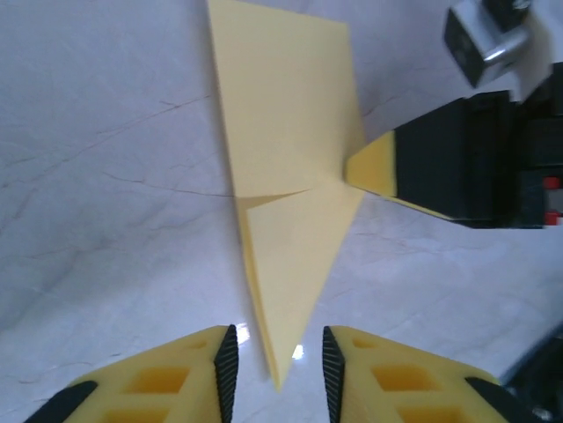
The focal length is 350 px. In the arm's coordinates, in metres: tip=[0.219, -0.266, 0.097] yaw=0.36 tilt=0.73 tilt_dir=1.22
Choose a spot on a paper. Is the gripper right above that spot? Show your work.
Paper: pixel (292, 118)
Where the gripper would land: (190, 297)
Offset right in the image: about 0.055 m
Offset up in the image: about 0.095 m
Image right, in the arm's axes = (cos(yaw), sin(yaw)) = (cos(0.36), sin(0.36)) = (0.936, 0.352)
Image up, in the arm's axes = (-sin(yaw), cos(yaw)) = (-0.352, 0.936)
Move = offset right * image right + offset up * image up = 0.055 * (0.936, 0.352) + 0.095 * (-0.352, 0.936) = (0.018, 0.108) m
Target = tip + move = (0.219, -0.266) + (0.018, 0.108) = (0.237, -0.158) m
Length of the move = sqrt(0.018^2 + 0.108^2) = 0.109 m
Lined up (within 0.02 m)? 0.109 >= 0.02, so no
